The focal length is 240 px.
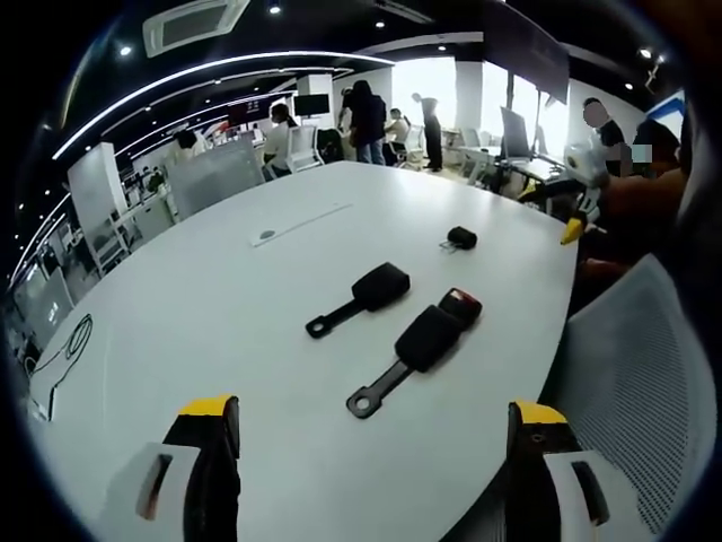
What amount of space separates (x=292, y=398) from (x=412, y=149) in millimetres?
3988

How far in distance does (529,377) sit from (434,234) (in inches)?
13.38

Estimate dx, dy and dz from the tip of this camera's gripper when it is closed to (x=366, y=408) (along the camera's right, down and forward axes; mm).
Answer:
(-10, 66, 107)

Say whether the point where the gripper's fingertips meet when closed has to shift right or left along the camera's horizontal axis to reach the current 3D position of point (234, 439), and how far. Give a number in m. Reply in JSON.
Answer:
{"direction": "left", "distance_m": 0.061}

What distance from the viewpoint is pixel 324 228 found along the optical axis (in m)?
0.52

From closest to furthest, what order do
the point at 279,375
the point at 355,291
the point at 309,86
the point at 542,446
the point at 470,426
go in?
1. the point at 542,446
2. the point at 470,426
3. the point at 279,375
4. the point at 355,291
5. the point at 309,86

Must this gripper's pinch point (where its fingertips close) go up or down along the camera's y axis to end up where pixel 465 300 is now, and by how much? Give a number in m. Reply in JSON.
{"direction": "up", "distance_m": 0.039}

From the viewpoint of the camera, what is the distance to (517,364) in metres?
0.25

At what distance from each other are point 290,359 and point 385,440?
14.8cm

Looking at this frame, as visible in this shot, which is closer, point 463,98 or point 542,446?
point 542,446

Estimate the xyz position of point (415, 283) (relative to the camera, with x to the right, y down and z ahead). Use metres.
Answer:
(0.067, -0.003, 0.367)

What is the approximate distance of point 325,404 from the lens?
0.751 ft

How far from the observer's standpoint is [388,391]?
0.783 ft

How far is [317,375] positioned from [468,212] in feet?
1.75

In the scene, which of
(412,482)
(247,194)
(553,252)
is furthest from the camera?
(247,194)

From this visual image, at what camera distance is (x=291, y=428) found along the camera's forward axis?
206 mm

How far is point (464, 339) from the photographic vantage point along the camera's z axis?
28.5cm

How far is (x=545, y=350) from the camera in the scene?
25.5 cm

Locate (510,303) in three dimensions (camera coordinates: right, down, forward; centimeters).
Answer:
(21.4, 2.6, 32.6)

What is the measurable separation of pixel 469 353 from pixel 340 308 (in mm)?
179

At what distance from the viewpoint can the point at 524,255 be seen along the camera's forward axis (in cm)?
42.0

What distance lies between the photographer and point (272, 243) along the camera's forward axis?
48.4 cm

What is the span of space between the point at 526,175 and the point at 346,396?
1005 mm

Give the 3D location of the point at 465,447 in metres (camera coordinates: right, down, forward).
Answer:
(0.092, 0.159, 0.184)

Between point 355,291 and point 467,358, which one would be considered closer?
point 467,358

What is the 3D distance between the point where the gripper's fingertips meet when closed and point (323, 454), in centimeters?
13.7

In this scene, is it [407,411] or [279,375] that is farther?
[279,375]
